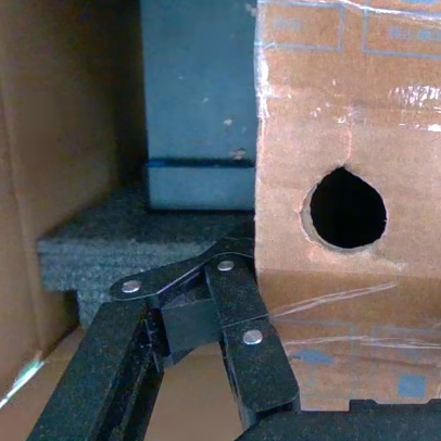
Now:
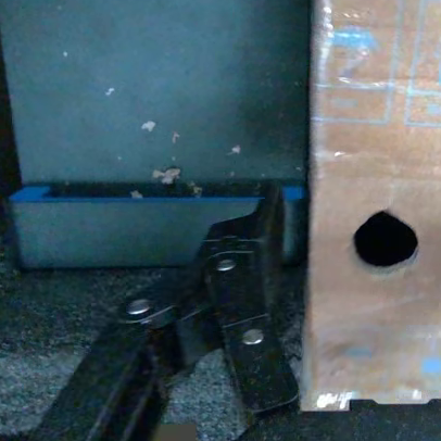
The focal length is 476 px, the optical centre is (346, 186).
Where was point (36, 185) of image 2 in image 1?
[157, 159]
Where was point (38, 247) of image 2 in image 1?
[160, 196]
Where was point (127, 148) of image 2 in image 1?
[213, 135]
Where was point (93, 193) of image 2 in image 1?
[191, 164]
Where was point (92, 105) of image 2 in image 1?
[194, 109]
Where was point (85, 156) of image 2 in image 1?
[187, 141]
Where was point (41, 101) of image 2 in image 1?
[164, 106]
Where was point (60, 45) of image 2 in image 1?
[177, 72]
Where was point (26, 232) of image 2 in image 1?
[151, 187]
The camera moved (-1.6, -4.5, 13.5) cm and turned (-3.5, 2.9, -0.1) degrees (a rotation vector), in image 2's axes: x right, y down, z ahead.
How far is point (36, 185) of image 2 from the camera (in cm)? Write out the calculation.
In image 1: (157, 159)
Lens distortion: small
With the camera's turn undone = (157, 159) rotated by (3.5, -2.9, 0.1) degrees = (127, 128)
Shift in x = 127 - 36 = 91 px
Pixels from centre = 127 - 346 = -219 px
Depth = (focal length · move right - pixels from centre · move ahead) / shift = (476 · (-1.6) - (-219) · 13.5) / 91 = (-761.6 - (-2956.5)) / 91 = 2194.9 / 91 = 24.1 cm
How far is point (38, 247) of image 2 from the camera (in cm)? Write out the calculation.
In image 1: (160, 196)
Lens distortion: small
With the camera's turn undone = (160, 196) rotated by (3.5, -2.9, 0.1) degrees = (132, 166)
Shift in x = 132 - 38 = 94 px
Pixels from centre = 132 - 346 = -214 px
Depth = (focal length · move right - pixels from centre · move ahead) / shift = (476 · (-1.6) - (-214) · 13.5) / 94 = (-761.6 - (-2889)) / 94 = 2127.4 / 94 = 22.6 cm
